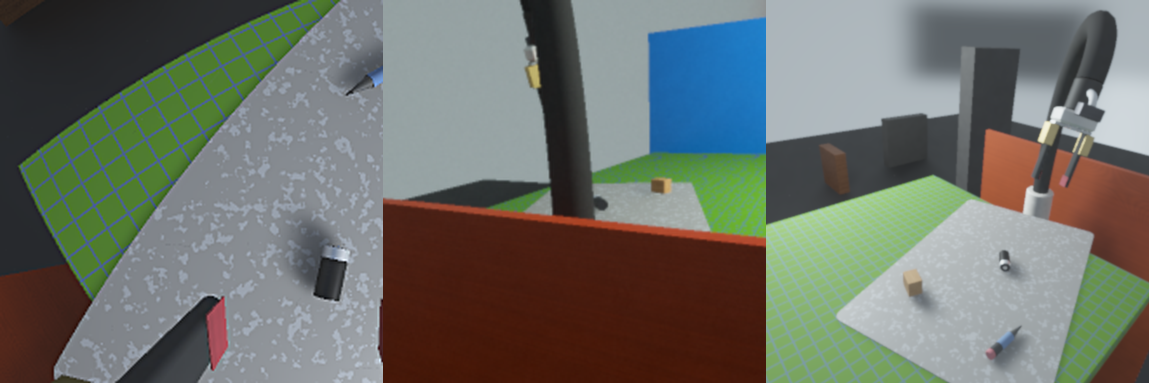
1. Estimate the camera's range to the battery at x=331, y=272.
12.4 inches.
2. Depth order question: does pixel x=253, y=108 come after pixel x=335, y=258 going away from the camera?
Yes.
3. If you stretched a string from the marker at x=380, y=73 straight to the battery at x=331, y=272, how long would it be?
8.5 inches.
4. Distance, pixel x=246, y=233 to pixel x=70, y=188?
7.2 inches.
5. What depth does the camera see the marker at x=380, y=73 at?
13.4 inches.
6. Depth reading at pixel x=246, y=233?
13.7 inches.
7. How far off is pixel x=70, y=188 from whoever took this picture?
14.5 inches.
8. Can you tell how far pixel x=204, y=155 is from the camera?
14.2 inches.
